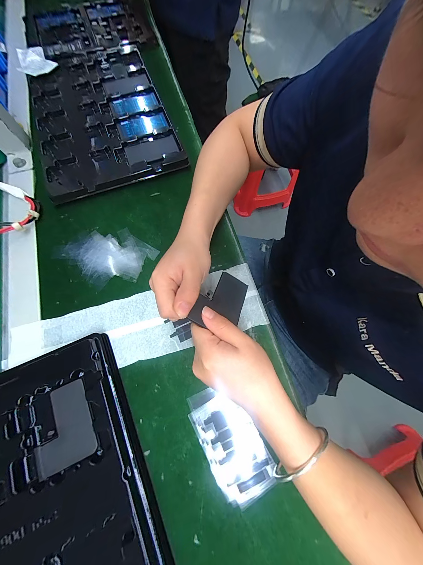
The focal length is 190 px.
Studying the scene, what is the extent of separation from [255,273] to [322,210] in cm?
29.7

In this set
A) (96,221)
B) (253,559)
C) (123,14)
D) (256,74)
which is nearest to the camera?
(253,559)

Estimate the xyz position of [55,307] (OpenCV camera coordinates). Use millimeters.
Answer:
(-219, 35, 268)

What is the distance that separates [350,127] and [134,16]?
0.63 m

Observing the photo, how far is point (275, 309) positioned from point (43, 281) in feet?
1.45

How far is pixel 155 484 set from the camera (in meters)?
0.21

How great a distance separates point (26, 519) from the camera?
0.18 m

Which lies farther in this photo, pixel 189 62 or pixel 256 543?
pixel 189 62

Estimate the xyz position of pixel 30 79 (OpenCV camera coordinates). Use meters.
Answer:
(-0.343, -0.385, 0.364)

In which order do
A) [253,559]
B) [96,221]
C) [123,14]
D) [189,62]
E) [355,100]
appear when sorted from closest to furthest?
[355,100]
[253,559]
[96,221]
[123,14]
[189,62]

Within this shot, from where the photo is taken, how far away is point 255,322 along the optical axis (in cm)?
26.4

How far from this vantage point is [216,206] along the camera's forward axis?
251 millimetres

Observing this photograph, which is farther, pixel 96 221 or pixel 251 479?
pixel 96 221

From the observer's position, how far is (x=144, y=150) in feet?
1.07

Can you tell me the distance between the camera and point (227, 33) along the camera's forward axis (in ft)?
1.65

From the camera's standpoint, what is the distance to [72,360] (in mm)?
219

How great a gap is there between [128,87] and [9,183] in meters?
0.28

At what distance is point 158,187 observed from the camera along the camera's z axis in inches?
12.71

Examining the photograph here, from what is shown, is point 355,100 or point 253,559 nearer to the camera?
point 355,100

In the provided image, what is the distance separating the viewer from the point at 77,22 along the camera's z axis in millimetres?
439

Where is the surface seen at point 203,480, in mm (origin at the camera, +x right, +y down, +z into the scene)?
(-9, 221, 215)

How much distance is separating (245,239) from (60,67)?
1.740 ft

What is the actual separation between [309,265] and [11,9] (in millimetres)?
865
